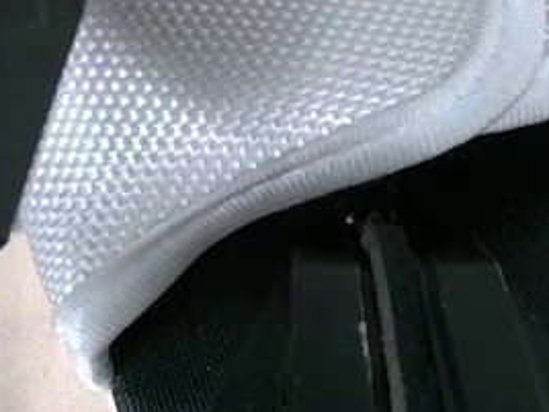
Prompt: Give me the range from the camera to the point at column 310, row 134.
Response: 8.3 cm

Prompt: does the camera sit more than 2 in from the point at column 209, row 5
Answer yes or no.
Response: Yes

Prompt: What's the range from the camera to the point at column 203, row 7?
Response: 9.0 cm

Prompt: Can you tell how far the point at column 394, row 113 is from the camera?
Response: 8.4 cm

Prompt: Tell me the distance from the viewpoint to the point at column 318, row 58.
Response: 8.7 cm

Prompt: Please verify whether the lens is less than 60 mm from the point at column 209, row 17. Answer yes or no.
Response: No

